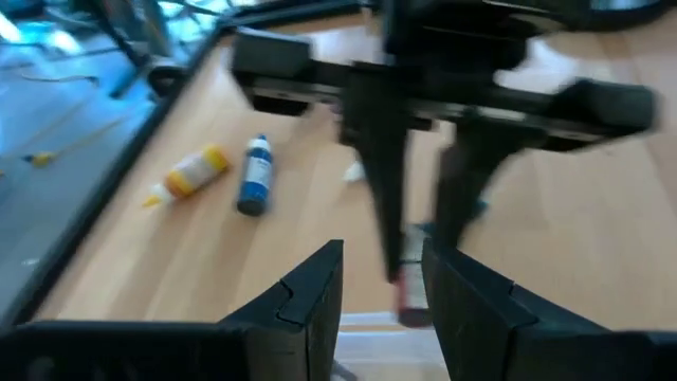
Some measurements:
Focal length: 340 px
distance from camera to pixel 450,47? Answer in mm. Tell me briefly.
Around 144 millimetres.
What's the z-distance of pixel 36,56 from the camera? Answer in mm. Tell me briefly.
Roughly 3702 millimetres.
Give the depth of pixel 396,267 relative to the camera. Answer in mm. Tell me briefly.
About 155 millimetres from the camera.
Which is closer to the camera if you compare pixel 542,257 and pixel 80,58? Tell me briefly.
Pixel 542,257 is closer to the camera.
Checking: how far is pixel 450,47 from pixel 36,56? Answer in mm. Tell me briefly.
That's roughly 5111 millimetres.
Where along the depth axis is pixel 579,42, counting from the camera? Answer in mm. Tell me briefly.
Approximately 433 millimetres.
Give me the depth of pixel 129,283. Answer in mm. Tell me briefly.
Approximately 379 millimetres.
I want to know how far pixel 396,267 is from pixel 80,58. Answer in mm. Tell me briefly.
I'd say 4515 millimetres.
